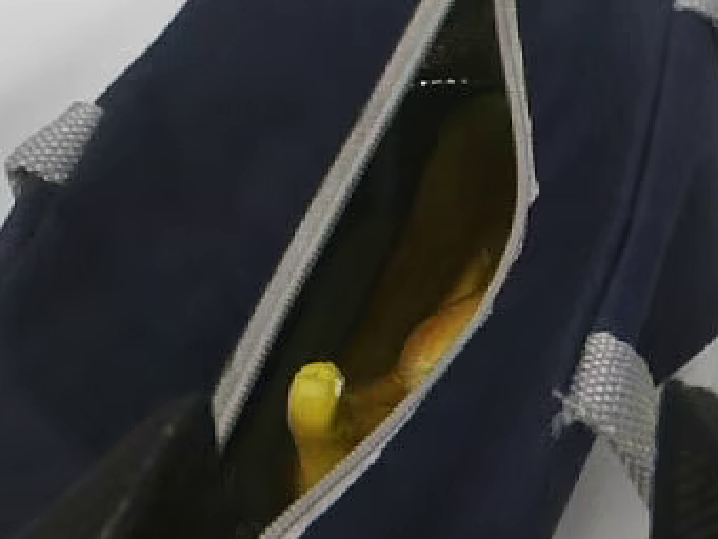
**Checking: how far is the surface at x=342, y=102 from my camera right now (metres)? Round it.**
0.26 metres

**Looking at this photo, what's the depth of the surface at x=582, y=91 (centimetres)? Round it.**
24 centimetres

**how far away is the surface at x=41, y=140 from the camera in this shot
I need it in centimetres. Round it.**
25 centimetres

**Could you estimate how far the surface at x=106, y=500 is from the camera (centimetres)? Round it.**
9 centimetres

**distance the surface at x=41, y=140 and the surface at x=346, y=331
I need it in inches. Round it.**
4 inches

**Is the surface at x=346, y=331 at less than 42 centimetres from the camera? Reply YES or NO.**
YES

